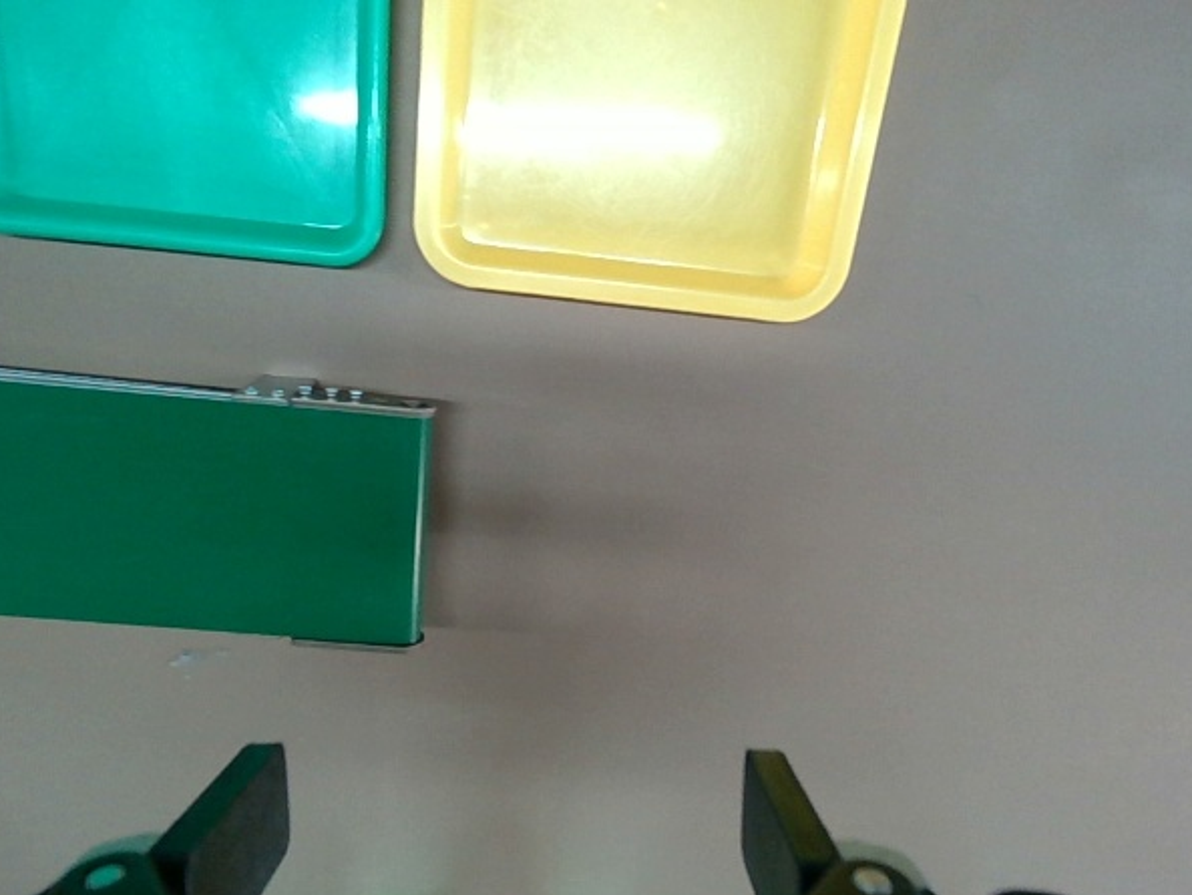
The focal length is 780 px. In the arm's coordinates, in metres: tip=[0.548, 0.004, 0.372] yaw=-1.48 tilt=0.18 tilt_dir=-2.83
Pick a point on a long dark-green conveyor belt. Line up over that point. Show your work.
Long dark-green conveyor belt: pixel (169, 503)
Going straight down, the gripper lands at: (529, 416)
Offset right in the image ≈ -0.214 m
Offset up in the image ≈ -0.034 m
Image right, in the arm's axes = (cos(yaw), sin(yaw)) = (cos(-1.48), sin(-1.48)) = (0.091, -0.996)
Image up, in the arm's axes = (-sin(yaw), cos(yaw)) = (0.996, 0.091)
Move = offset right × image right + offset up × image up = -0.214 × (0.091, -0.996) + (-0.034) × (0.996, 0.091) = (-0.053, 0.210) m
Target = tip + move = (0.548, 0.004) + (-0.053, 0.210) = (0.495, 0.214) m
Length of the move = √((-0.053)² + 0.210²) = 0.217 m
Lined up to begin with (within 0.02 m)? 0.217 ≥ 0.02, so no
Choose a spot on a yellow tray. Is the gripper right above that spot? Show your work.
Yellow tray: pixel (650, 163)
Going straight down, the gripper lands at: (529, 416)
Offset right in the image ≈ 0.079 m
Offset up in the image ≈ 0.158 m
Image right, in the arm's axes = (cos(yaw), sin(yaw)) = (cos(-1.48), sin(-1.48)) = (0.091, -0.996)
Image up, in the arm's axes = (-sin(yaw), cos(yaw)) = (0.996, 0.091)
Move = offset right × image right + offset up × image up = 0.079 × (0.091, -0.996) + 0.158 × (0.996, 0.091) = (0.165, -0.064) m
Target = tip + move = (0.548, 0.004) + (0.165, -0.064) = (0.713, -0.060) m
Length of the move = √(0.165² + (-0.064)²) = 0.177 m
Lined up (within 0.02 m)? 0.177 ≥ 0.02, so no
